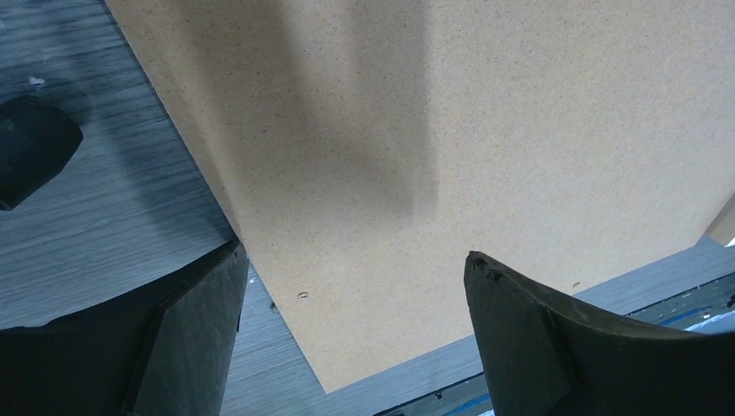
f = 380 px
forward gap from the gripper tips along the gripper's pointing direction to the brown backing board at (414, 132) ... 3 cm
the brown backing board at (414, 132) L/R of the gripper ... right
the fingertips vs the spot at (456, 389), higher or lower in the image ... higher
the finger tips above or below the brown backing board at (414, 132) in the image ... below
